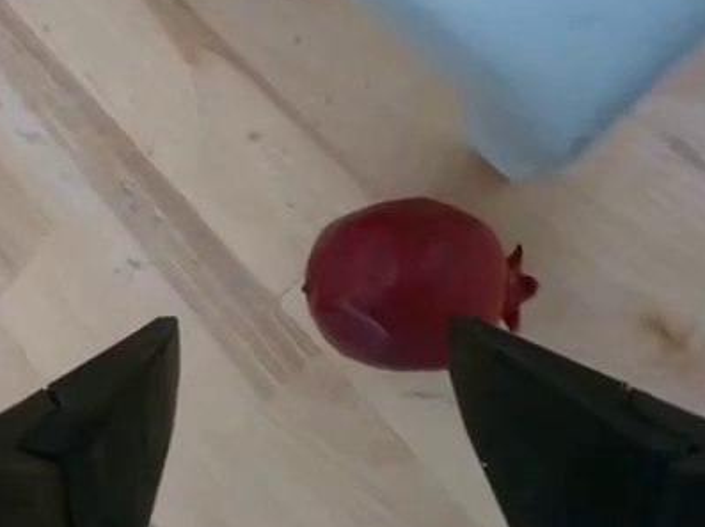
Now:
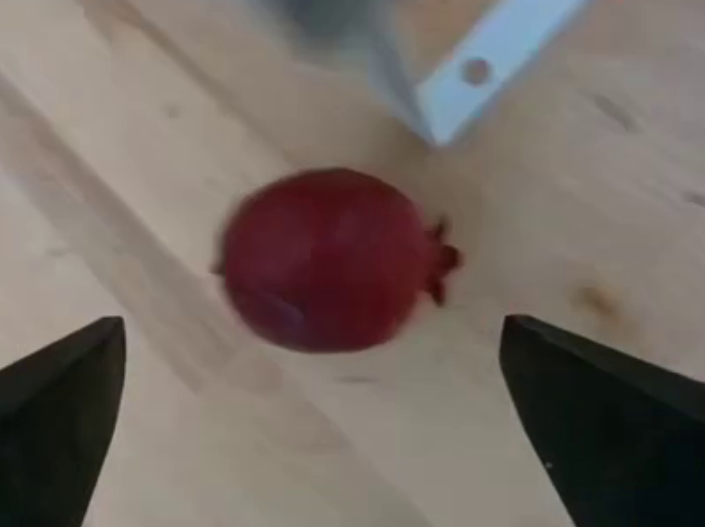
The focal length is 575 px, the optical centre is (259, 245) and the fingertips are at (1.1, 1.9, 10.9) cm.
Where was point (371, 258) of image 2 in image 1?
[456, 284]
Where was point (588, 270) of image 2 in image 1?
[656, 301]
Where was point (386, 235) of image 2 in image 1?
[466, 260]
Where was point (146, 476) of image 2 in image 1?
[213, 479]
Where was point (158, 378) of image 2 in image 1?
[230, 386]
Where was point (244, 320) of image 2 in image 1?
[323, 334]
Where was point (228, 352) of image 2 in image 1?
[298, 364]
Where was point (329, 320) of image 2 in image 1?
[409, 338]
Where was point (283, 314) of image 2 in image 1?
[369, 331]
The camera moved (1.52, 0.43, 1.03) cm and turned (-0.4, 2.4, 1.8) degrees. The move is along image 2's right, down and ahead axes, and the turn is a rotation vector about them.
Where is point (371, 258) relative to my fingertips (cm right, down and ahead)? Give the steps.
Match in image 1: (456, 284)
Lens distortion: small
Without the rotation = (456, 284) rotated by (0.4, -2.4, -1.8) degrees = (430, 274)
Disparity in x = 430 - 371 = 59 px
Pixels from centre = 430 - 259 = 171 px
Depth = (focal length * move right - pixels from centre * move ahead) / disparity = (575 * 1.52 - 171 * 1.03) / 59 = (874 - 176.13) / 59 = 697.87 / 59 = 11.8 cm
Right of the camera = (x - centre x) * depth / focal length = (371 - 259) * 11.8 / 575 = 2.3 cm
Down from the camera = (y - centre y) * depth / focal length = (258 - 245) * 11.8 / 575 = 0.3 cm
Offset = (right, down, depth) - fingertips = (2.3, 0.3, 11.8) - (1.1, 1.9, 10.9) = (1.2, -1.6, 0.9) cm
Is that point where the fingertips would close? maybe
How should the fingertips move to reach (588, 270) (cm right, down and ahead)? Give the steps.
Match in image 1: (656, 301)
Lens distortion: small
Without the rotation = (656, 301) rotated by (0.4, -2.4, -1.8) degrees = (623, 284)
Disparity in x = 623 - 588 = 35 px
Pixels from centre = 623 - 259 = 364 px
Depth = (focal length * move right - pixels from centre * move ahead) / disparity = (575 * 1.52 - 364 * 1.03) / 35 = (874 - 374.92) / 35 = 499.08 / 35 = 14.3 cm
Right of the camera = (x - centre x) * depth / focal length = (588 - 259) * 14.3 / 575 = 8.2 cm
Down from the camera = (y - centre y) * depth / focal length = (270 - 245) * 14.3 / 575 = 0.6 cm
Offset = (right, down, depth) - fingertips = (8.2, 0.6, 14.3) - (1.1, 1.9, 10.9) = (7.1, -1.3, 3.4) cm
Is that point where the fingertips would close? no
